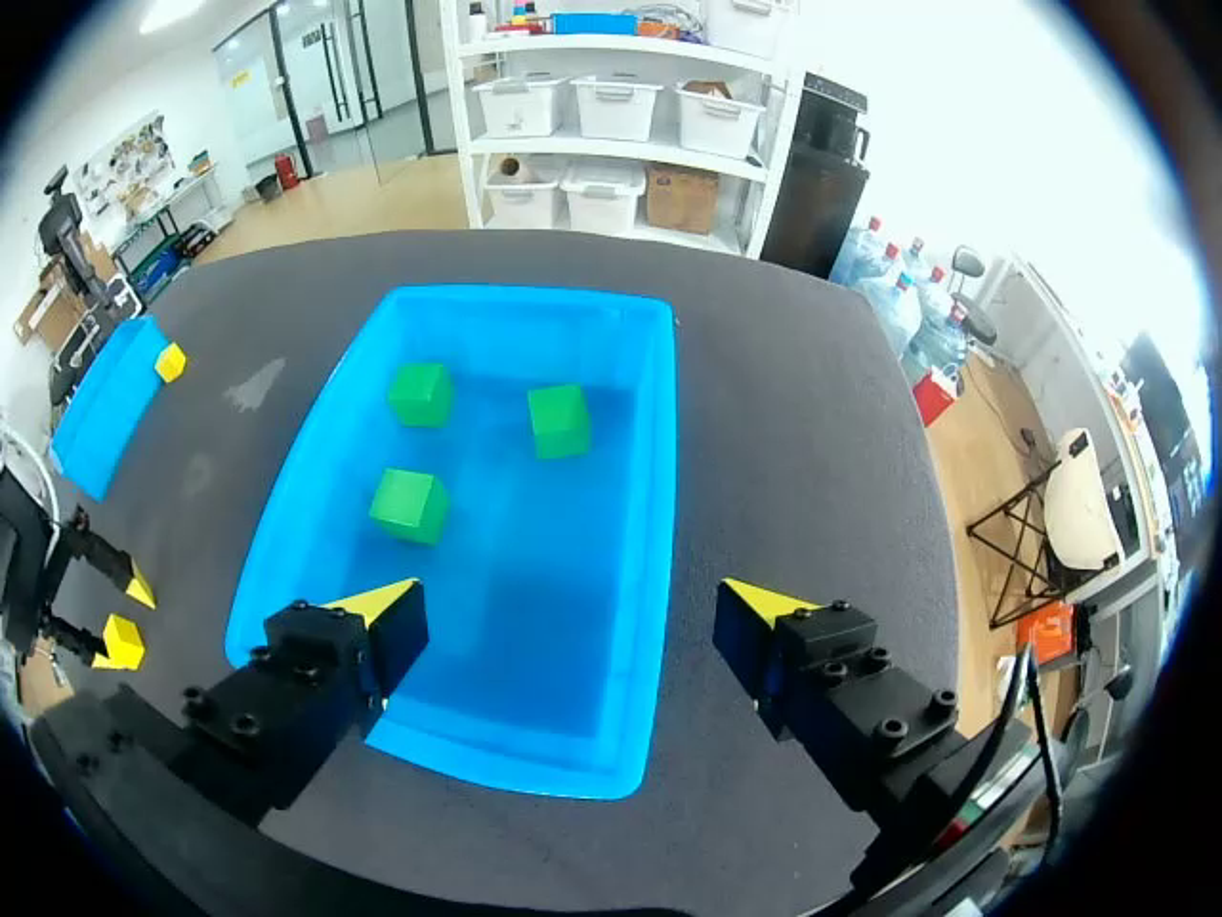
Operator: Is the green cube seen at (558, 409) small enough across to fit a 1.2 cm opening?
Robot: No.
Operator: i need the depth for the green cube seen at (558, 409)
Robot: About 8.4 in.
